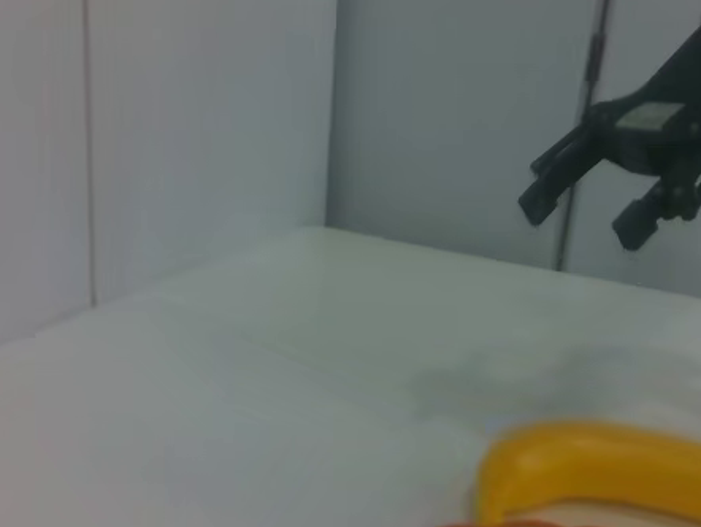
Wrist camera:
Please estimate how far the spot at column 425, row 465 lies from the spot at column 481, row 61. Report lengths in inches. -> ~23.7 in
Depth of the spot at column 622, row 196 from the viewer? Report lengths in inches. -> Estimated at 39.7 in.
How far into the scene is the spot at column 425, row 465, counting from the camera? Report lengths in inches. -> Around 21.4 in.
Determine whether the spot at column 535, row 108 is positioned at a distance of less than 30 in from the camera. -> No
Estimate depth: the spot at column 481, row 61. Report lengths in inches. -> Close to 41.0 in.
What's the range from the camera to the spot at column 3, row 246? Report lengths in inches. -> 25.8 in, roughly.
